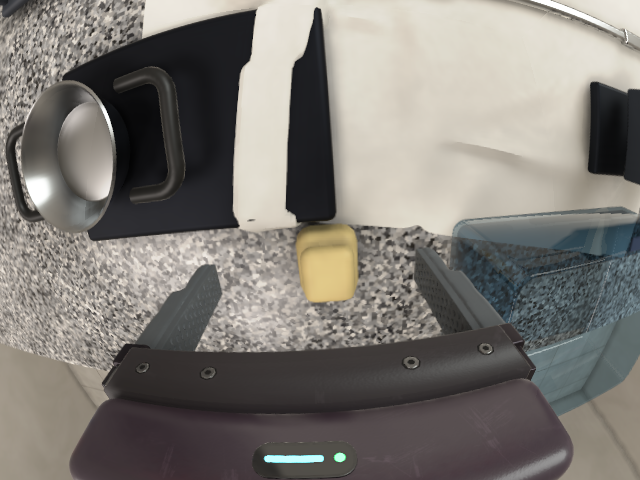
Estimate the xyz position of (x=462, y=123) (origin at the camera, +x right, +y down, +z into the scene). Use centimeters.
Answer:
(9.6, -7.9, 17.6)

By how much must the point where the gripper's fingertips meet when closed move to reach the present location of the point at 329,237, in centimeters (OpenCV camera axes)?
(0.8, -2.0, 2.2)

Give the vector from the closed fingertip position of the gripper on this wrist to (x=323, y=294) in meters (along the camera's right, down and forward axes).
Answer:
(0.005, 0.016, 0.021)

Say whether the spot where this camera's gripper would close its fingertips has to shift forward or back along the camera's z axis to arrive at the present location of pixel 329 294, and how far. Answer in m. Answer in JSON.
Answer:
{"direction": "forward", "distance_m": 0.021}

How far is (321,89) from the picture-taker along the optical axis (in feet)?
0.516

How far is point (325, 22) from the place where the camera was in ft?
0.487

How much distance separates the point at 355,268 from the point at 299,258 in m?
0.037

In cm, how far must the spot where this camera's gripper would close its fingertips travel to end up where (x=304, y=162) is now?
6.5

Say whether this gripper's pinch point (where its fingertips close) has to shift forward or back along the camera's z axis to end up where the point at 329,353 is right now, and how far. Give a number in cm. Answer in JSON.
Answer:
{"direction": "back", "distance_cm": 9.0}

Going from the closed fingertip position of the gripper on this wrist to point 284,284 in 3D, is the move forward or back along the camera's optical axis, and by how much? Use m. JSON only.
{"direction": "forward", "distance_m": 0.062}

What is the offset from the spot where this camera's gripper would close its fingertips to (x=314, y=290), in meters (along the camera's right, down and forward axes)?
(-0.001, 0.013, 0.020)

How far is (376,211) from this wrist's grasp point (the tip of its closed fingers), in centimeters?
6.8

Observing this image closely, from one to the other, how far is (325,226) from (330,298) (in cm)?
4.6

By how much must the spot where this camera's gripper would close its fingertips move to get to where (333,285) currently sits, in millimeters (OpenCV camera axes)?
(11, 10, 18)

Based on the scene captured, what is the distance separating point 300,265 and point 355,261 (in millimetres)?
36

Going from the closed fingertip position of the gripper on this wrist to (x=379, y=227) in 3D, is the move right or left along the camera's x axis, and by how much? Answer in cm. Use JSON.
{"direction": "right", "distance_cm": 4.4}

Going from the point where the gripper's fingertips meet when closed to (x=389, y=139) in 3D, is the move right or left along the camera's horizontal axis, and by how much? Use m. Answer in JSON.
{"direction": "right", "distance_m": 0.047}

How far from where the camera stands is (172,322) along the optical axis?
0.109m

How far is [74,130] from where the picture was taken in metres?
0.154

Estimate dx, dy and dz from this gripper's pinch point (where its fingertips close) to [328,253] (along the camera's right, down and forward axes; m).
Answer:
(0.007, -0.010, 0.012)
